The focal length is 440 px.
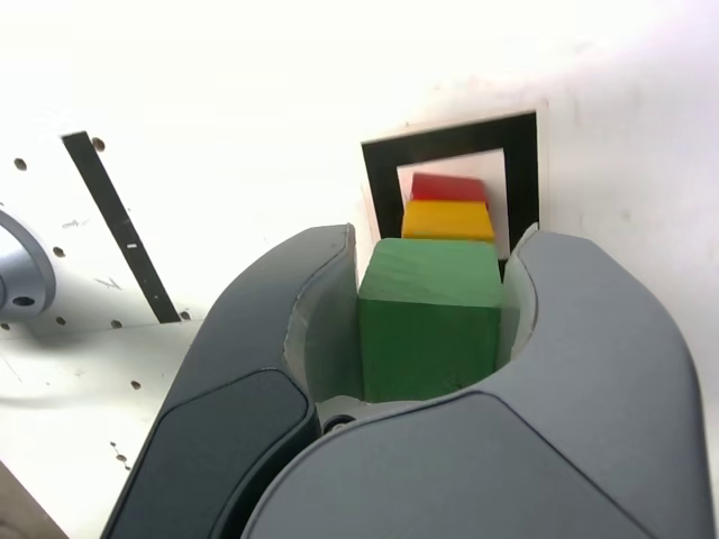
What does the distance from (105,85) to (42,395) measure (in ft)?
1.03

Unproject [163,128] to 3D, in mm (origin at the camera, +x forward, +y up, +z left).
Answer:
(267, 87, 118)

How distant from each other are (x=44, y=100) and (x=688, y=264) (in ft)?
1.34

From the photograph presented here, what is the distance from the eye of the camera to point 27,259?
0.32m

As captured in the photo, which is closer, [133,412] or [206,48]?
[206,48]

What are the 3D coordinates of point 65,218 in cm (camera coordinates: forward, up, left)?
(31.0, 3.7, 20.7)

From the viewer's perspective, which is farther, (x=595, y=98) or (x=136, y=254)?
(x=136, y=254)

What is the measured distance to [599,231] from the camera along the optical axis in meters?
0.26

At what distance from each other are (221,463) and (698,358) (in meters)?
0.35

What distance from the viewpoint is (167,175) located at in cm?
28.3

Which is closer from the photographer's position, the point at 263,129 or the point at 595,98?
the point at 595,98

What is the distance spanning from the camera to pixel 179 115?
26.2 cm

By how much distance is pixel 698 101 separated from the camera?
222 millimetres

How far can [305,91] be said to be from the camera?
0.806 feet

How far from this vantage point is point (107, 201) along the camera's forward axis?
29.8 centimetres

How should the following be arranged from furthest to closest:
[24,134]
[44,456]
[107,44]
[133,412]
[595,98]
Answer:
[44,456], [133,412], [24,134], [107,44], [595,98]

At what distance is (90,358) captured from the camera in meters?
0.38

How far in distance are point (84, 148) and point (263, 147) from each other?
4.75 inches

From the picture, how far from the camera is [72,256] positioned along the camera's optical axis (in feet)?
1.07

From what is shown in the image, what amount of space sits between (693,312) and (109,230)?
0.40 meters

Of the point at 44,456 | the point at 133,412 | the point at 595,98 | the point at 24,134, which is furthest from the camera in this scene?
the point at 44,456

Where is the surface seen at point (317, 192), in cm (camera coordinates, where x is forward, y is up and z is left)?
(27.4, 4.8, 2.4)

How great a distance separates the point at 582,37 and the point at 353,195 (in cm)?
14.5
